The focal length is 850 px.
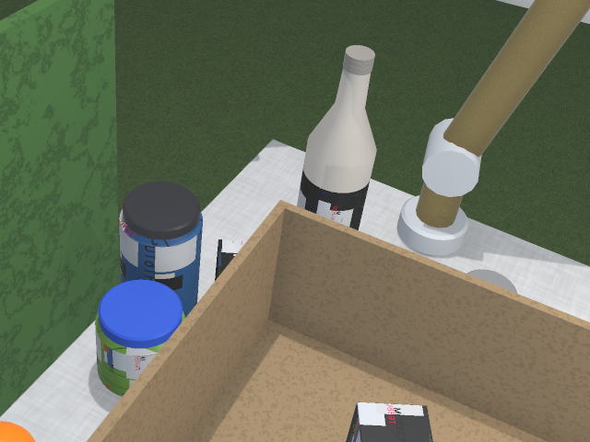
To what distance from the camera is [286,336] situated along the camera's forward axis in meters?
0.949

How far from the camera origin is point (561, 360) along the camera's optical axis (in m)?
0.814

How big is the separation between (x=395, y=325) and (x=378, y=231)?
0.801ft

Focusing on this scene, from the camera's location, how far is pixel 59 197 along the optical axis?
4.315 ft

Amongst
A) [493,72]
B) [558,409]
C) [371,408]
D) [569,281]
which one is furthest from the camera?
[569,281]

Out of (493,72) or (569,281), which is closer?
(493,72)

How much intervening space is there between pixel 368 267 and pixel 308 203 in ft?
0.417

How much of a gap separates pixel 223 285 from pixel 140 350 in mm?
118

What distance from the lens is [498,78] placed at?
93.2 cm

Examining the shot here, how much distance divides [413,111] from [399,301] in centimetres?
201.1

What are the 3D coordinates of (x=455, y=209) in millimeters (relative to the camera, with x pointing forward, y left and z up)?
(1064, -202, 14)

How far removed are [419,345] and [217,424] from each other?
22.4cm

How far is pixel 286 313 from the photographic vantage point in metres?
0.946

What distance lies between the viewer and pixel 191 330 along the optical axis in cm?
72.5

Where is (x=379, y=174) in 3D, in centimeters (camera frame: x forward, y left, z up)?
(252.1, -25.1, 13.8)

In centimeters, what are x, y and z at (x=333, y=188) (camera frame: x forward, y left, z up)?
(91.4, -4.1, 3.5)

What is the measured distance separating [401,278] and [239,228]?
0.299m

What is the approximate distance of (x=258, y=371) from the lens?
2.976ft

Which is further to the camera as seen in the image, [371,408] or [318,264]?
[318,264]

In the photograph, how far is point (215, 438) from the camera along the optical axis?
83.8 centimetres

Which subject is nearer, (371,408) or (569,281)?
(371,408)

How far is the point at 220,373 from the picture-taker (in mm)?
864

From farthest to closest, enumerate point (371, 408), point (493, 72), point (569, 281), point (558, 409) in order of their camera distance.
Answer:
point (569, 281), point (493, 72), point (558, 409), point (371, 408)
